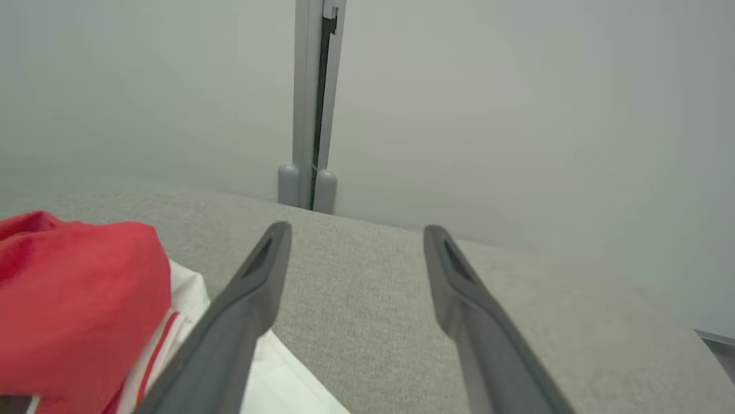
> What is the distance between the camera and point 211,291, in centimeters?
23.3
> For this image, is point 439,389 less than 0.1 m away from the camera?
no
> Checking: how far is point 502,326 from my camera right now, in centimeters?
7.0
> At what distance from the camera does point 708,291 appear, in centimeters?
63.9
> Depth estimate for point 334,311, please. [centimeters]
23.9
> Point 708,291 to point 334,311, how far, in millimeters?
804
